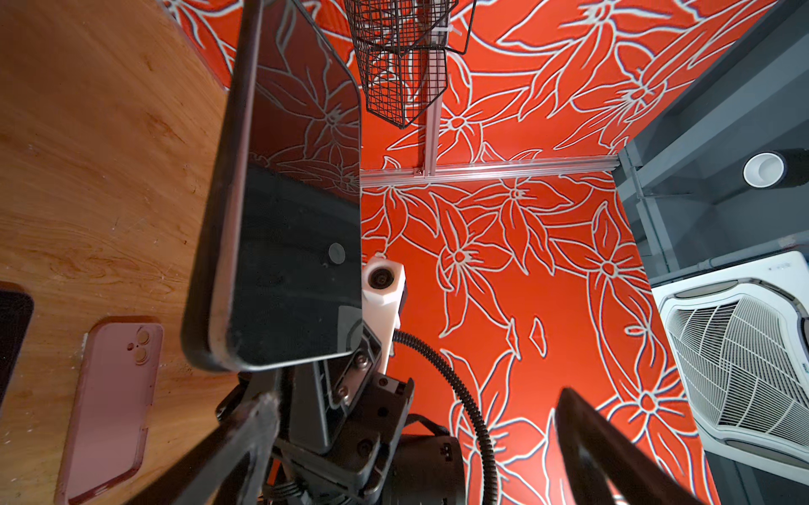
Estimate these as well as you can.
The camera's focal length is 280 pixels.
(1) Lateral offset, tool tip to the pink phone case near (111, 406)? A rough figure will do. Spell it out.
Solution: Thirty centimetres left.
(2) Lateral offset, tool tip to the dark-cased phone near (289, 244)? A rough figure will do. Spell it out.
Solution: Four centimetres left.
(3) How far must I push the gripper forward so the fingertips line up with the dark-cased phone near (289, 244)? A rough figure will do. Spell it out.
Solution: Two centimetres.
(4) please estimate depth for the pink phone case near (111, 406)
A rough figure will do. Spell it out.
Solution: Twenty-nine centimetres.
